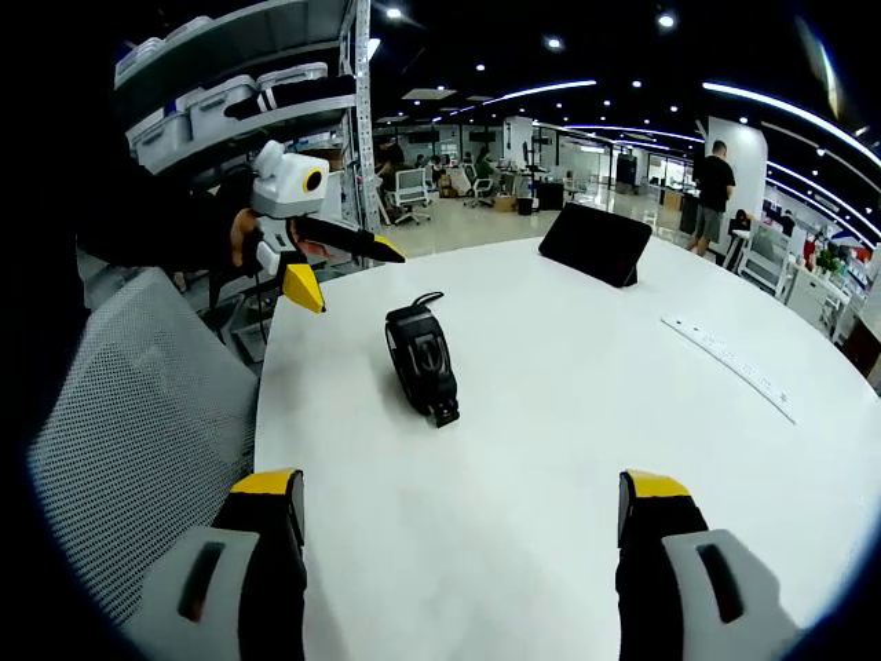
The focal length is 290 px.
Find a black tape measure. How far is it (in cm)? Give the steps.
Location: (415, 336)
Edges: (412, 305), (429, 414)
Size in the image = sqrt((429 - 412)**2 + (414 - 305)**2) = 110 px
Physical size ~ 10.1 cm
Distance from the camera = focal length * physical size / size in the image = 290 * 10.1 / 110 = 26.6 cm
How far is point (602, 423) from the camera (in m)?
0.246
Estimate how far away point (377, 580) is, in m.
0.144
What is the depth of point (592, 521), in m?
0.169
